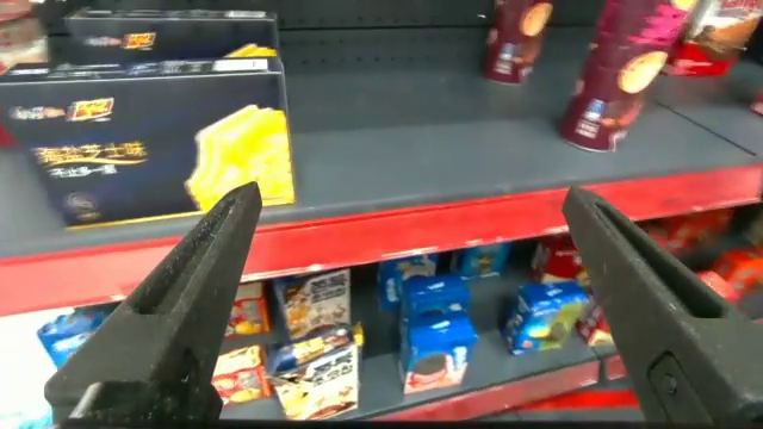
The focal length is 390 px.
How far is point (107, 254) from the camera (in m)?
0.27
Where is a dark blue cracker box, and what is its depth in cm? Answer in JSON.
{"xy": [409, 267], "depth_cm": 67.6}
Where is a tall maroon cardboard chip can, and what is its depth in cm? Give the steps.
Position in the image: (504, 58)
Opposite edges: (489, 34), (540, 44)
Span in the image = √((540 − 489)² + (44 − 34)²) = 52 px
Physical span ≈ 6.7 cm
Depth = focal length × physical span ÷ span in the image = 390 × 6.7 ÷ 52 = 50.2 cm
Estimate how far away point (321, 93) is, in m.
0.47
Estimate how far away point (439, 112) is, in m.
0.45
